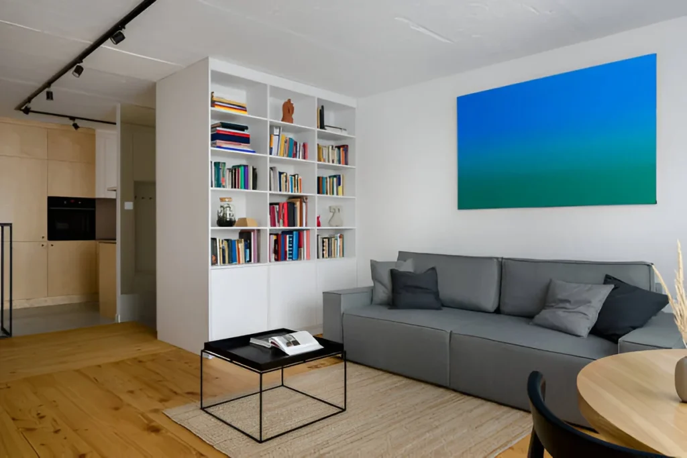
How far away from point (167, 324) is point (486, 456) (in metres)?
3.38

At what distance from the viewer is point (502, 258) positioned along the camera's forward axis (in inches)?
153

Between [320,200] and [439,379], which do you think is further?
[320,200]

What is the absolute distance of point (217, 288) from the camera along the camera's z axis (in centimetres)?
420

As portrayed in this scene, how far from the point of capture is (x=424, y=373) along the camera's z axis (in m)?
3.39

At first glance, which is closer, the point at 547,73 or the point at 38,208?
the point at 547,73

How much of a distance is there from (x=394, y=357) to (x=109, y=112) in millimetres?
4844

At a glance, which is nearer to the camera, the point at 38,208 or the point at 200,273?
the point at 200,273

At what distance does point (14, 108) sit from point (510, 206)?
6.00m

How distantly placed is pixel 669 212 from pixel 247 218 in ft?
11.2

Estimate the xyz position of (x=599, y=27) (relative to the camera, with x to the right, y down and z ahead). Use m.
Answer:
(1.88, -1.48, 3.54)

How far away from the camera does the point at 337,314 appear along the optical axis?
3.98 meters

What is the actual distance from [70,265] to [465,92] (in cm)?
603

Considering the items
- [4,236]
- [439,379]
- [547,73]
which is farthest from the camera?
[4,236]

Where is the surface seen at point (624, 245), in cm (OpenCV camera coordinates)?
(211, 13, 362)

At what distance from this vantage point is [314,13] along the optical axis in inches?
129

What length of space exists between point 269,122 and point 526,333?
298cm

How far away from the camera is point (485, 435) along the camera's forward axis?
2.59 metres

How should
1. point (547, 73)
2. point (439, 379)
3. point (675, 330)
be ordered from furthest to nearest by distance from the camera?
1. point (547, 73)
2. point (439, 379)
3. point (675, 330)

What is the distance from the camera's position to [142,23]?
3434 millimetres

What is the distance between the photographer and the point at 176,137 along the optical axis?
4574 mm

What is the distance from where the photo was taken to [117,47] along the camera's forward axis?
3.91 m

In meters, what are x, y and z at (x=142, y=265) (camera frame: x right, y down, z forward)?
(-2.58, 0.47, 6.18)
